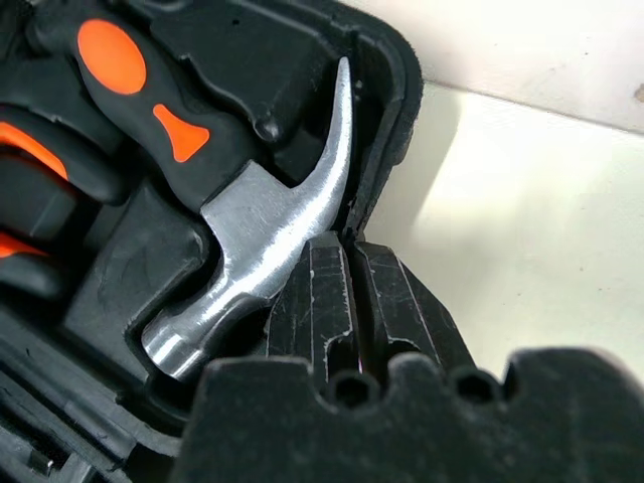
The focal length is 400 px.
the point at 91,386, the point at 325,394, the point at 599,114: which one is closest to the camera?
the point at 325,394

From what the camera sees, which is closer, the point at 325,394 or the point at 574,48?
the point at 325,394

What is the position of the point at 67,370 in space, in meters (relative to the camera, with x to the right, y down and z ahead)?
(-0.072, 0.038, 0.113)

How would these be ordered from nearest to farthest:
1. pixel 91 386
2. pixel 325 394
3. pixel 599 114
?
1. pixel 325 394
2. pixel 91 386
3. pixel 599 114

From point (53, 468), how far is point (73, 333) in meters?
0.041

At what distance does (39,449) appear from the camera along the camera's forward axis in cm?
11.8

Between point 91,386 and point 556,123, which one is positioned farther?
point 556,123

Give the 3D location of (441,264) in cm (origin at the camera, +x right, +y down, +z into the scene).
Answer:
(4.0, 0.8, 12.6)

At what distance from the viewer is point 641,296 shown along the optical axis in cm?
11.7

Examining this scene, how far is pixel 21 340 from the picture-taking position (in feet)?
0.384

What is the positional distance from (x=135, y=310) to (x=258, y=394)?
77 millimetres

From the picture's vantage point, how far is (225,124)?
0.125m

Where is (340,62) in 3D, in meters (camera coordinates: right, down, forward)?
(0.008, -0.057, 0.126)

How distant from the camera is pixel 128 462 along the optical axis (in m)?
0.111

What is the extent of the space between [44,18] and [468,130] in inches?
5.90

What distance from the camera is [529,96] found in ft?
0.448

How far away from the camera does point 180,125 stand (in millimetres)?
127

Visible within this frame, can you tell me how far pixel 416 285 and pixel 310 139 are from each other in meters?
0.065

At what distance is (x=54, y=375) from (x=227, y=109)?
9.7cm

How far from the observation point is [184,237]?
0.122 metres

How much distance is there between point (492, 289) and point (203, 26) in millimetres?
129

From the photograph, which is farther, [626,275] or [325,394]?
[626,275]

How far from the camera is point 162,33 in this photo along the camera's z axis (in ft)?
0.442
